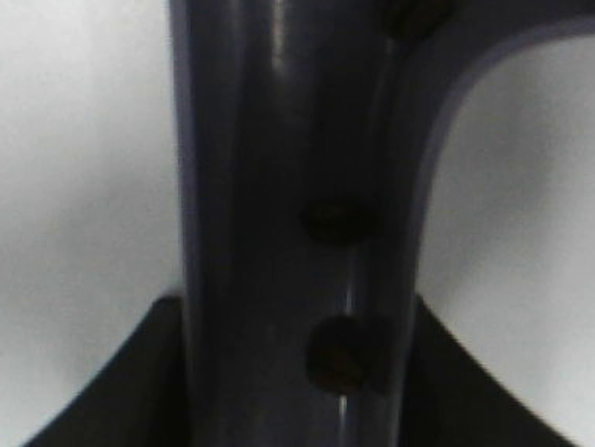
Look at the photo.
Query: please estimate depth for the point at (542,194)
I need it in centimeters. Digits only.
Result: 11.9
Query: Camera-to-point at (35,341) range? I need it in centimeters. Digits only.
Result: 12.4
Query: how far away is the point at (167,333) from the camera in this shot
I need it in centimeters. Digits only.
Result: 10.5
Query: If you stretched a string from the point at (158,97) straight to the point at (334,197), how long would it be? I need it in centimeters. Digits only.
Result: 3.0
Query: Is the point at (127,218) more distant from the camera than 6 centimetres? Answer yes or no.
Result: Yes
Query: How far is the point at (125,46) from me, looking through this camera? I need it in centimeters. Digits only.
Result: 10.3
Query: If I'm looking through this camera, how far away is the point at (334,197)? I need it in centimeters. Digits only.
Result: 11.6
Query: i need the depth for the point at (158,97)
I need it in centimeters. Digits only.
Result: 10.7
